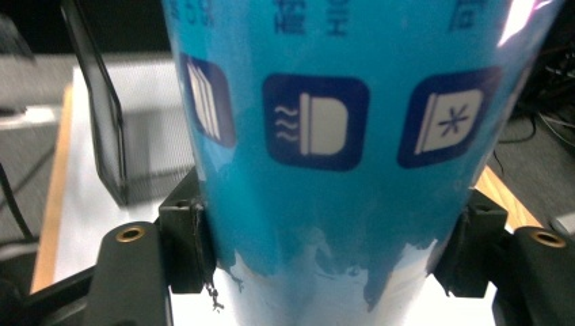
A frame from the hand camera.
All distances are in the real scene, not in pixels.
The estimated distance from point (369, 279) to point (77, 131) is 43.0 centimeters.
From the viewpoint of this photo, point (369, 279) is 6.3 centimeters away.
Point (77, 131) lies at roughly 37.6 centimeters from the camera.
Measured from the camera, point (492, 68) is 3.9 centimeters away.
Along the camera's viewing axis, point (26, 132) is 107.3 centimeters out.
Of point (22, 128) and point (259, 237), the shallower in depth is point (259, 237).
